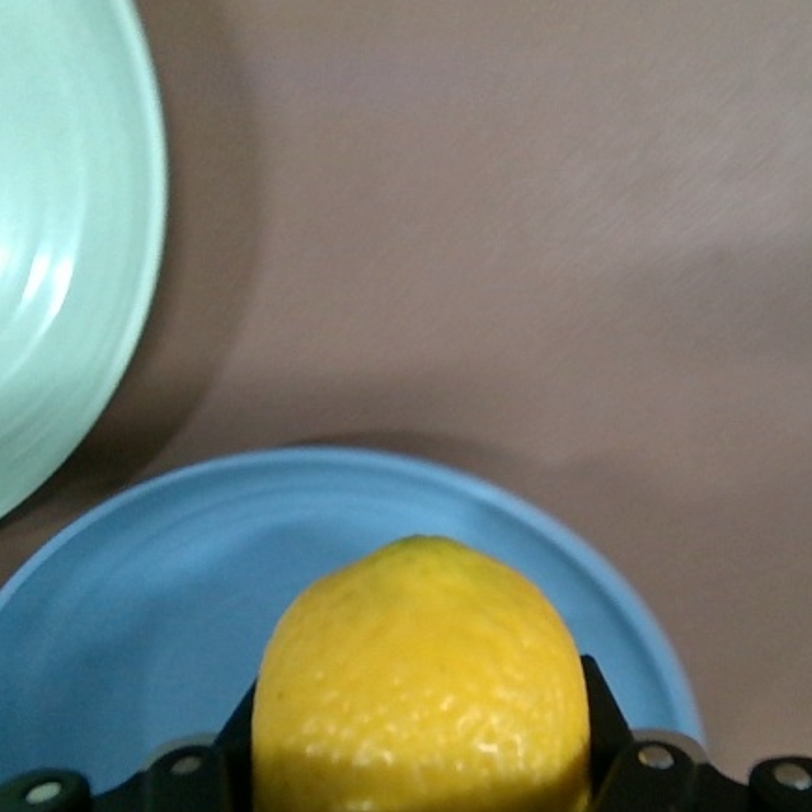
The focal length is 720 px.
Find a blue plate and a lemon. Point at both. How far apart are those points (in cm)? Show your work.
Blue plate: at (142, 613), depth: about 19.0 cm
Lemon: at (421, 688), depth: about 11.0 cm
Difference in the image plane: about 8.1 cm
Depth difference = 19.0 - 11.0 = 8.0 cm
Straight-line distance = sqrt(difference in the image plane^2 + depth difference^2) = sqrt(8.1^2 + 8.0^2) = 11.4 cm
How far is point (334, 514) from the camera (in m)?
0.186
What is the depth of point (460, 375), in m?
0.188
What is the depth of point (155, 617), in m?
0.190
